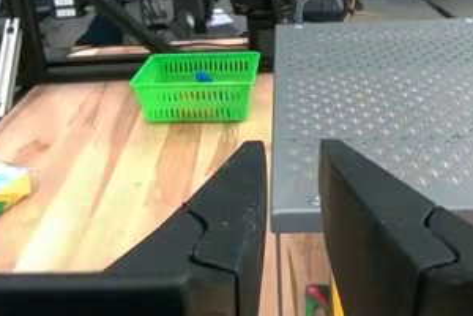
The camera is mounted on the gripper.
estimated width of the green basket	5.6 in
